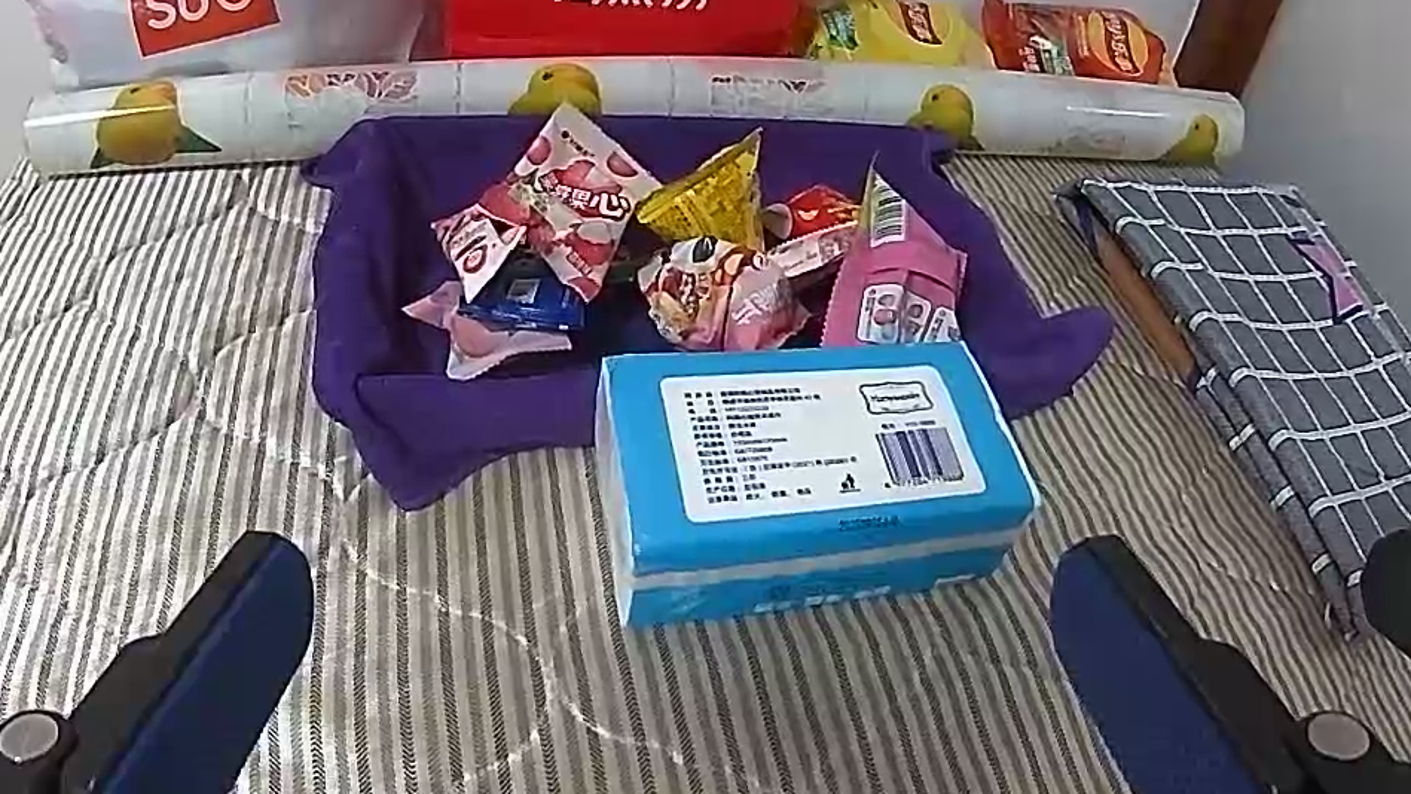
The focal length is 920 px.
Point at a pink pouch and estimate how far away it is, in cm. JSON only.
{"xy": [898, 284], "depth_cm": 40.2}
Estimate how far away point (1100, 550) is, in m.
0.100
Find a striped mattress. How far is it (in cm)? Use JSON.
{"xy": [134, 385], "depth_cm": 37.0}
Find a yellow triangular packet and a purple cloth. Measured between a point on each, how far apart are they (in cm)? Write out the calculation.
Yellow triangular packet: pixel (704, 191), depth ≈ 42.4 cm
Purple cloth: pixel (388, 324), depth ≈ 38.6 cm
Difference in the image plane ≈ 15.1 cm
Depth difference = 42.4 - 38.6 = 3.8 cm
Distance = √(difference in the image plane² + depth difference²) = √(15.1² + 3.8²) = 15.6 cm
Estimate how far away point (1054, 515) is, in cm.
38.4
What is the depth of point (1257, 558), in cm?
37.3
